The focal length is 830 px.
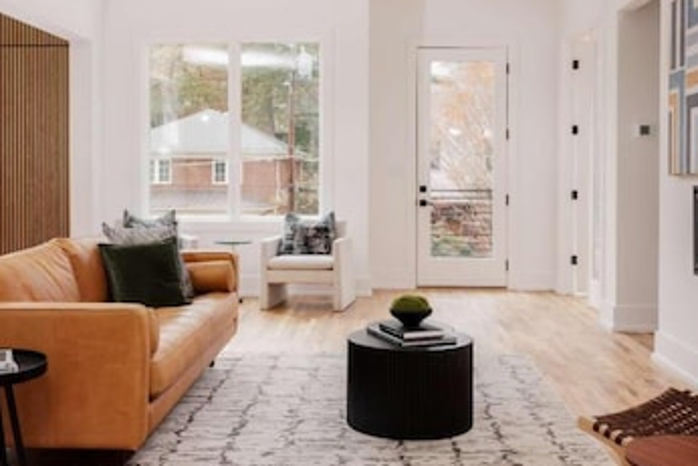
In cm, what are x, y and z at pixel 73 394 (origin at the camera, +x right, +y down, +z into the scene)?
(-100, 59, 302)

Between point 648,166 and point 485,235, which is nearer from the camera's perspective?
point 648,166

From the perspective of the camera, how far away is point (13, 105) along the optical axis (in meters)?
7.74

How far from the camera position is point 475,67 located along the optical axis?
323 inches

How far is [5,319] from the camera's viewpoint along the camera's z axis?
300 cm

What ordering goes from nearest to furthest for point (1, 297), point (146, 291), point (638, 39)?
point (1, 297), point (146, 291), point (638, 39)

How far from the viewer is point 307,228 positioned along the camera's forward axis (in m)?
7.30

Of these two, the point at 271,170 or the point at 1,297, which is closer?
the point at 1,297

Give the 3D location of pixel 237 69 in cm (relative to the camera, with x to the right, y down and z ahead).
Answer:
(-109, -159, 796)

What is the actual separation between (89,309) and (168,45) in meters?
5.48

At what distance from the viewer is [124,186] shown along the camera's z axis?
7.98 metres

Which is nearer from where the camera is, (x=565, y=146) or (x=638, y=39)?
(x=638, y=39)

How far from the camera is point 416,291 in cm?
812

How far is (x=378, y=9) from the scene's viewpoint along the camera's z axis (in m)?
8.15

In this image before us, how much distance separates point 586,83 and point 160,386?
18.5ft

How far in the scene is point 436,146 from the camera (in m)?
8.20

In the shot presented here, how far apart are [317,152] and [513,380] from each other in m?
3.91

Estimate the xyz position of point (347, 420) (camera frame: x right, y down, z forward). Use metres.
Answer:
(-0.01, 0.85, 3.81)

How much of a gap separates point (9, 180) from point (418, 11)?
4.29m

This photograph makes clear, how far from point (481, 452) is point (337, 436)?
2.07ft

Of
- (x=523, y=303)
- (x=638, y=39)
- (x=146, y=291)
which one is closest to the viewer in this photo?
(x=146, y=291)

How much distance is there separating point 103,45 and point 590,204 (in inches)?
190

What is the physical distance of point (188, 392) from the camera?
4370mm
